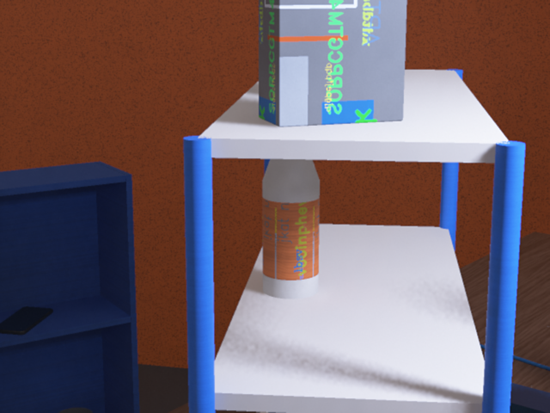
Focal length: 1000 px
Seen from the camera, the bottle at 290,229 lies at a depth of 0.8 m.
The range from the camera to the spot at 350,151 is 0.6 m.
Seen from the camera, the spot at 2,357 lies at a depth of 2.2 m.
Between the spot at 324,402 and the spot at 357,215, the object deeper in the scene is the spot at 357,215.
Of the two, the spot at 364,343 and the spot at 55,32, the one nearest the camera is the spot at 364,343.
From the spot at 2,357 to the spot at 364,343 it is 1.7 m.
